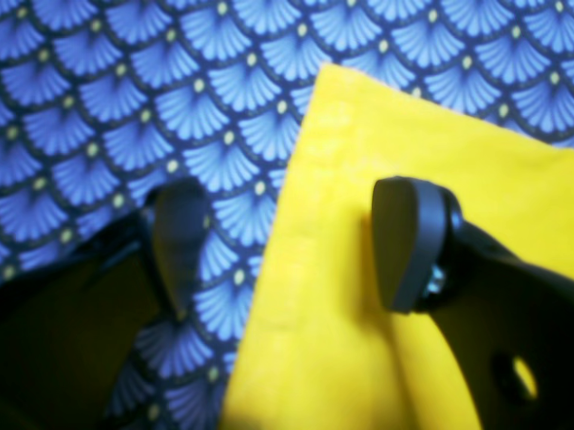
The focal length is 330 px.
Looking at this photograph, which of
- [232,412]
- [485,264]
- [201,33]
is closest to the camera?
[485,264]

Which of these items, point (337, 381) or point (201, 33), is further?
point (201, 33)

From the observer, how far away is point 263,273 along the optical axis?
0.444ft

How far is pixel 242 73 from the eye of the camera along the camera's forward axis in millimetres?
151

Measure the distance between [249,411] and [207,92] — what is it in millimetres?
137

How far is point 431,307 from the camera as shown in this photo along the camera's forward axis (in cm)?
8.7

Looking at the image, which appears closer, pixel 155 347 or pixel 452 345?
pixel 452 345

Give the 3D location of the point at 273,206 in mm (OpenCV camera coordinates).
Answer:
(-6, -3, 140)

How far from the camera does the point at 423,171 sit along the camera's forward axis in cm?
13.9

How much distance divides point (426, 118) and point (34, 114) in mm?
179

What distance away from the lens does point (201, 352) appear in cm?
13.1

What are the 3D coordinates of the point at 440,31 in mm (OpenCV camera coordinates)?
(72, -86, 151)

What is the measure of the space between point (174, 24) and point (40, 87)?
0.230ft

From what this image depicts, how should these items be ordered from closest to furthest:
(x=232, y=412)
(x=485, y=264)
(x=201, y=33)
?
(x=485, y=264), (x=232, y=412), (x=201, y=33)

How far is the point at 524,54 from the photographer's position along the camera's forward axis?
0.15 meters

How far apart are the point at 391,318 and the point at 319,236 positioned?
4.3 centimetres

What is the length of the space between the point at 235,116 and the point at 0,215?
0.372 feet

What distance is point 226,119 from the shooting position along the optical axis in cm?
14.8

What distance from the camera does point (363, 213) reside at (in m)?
0.14

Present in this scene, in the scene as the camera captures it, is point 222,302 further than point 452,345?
Yes

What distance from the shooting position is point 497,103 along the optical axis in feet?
0.47

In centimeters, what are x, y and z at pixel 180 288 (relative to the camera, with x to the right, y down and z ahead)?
(-3.1, 2.2, 9.5)

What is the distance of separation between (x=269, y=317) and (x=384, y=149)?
0.09 m
